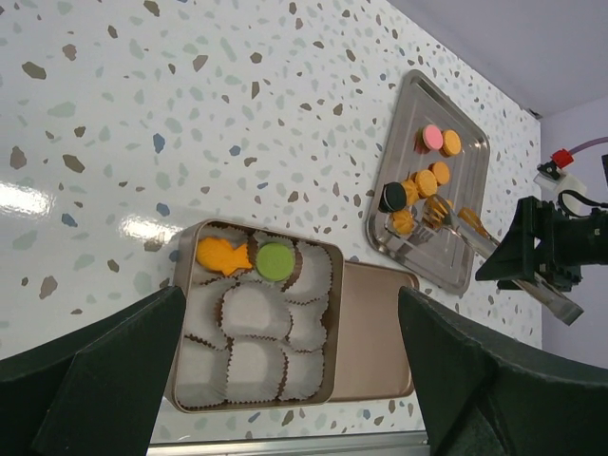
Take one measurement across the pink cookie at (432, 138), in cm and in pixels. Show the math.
Actual span ≈ 4.5 cm
Opposite edges: (432, 124), (432, 149)
Span in pixels = 149 − 124 = 25 px
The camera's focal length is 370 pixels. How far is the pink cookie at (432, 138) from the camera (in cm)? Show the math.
Distance = focal length × actual span ÷ span in pixels = 370 × 4.5 ÷ 25 = 66.6 cm
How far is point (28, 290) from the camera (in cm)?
32.2
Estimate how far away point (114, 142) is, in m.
0.375
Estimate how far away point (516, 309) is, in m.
0.761
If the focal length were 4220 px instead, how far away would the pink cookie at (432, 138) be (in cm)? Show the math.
Distance = focal length × actual span ÷ span in pixels = 4220 × 4.5 ÷ 25 = 759.6 cm
